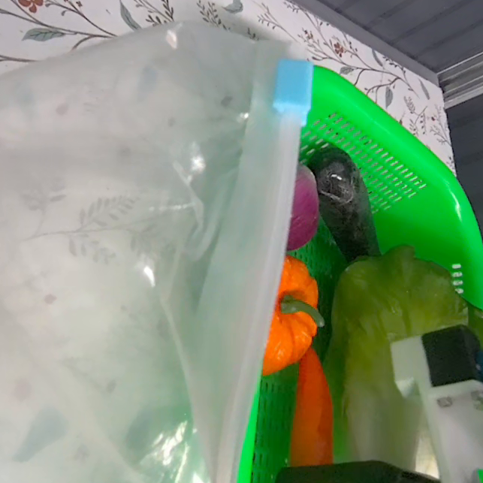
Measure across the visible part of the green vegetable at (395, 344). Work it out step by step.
Actual size ≈ 13.9 cm
Opposite edges: (336, 426), (448, 272)
Apparent size = √((448 − 336)² + (426 − 272)²) = 190 px
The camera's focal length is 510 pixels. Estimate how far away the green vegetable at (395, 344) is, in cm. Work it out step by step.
Depth = focal length × actual size / apparent size = 510 × 13.9 / 190 = 37.3 cm
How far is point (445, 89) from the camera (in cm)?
73.9
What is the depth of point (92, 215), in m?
0.300
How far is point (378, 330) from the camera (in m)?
0.366
